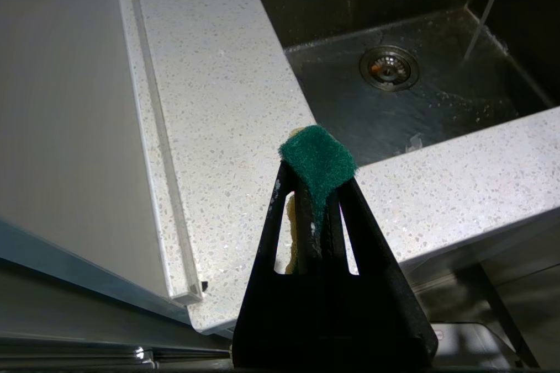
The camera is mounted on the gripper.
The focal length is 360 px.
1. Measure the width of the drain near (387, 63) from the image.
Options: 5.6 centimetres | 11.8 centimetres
11.8 centimetres
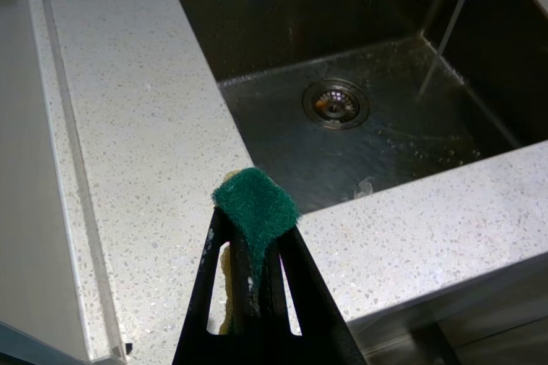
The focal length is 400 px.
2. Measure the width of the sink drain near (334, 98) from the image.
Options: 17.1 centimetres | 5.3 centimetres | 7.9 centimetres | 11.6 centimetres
11.6 centimetres
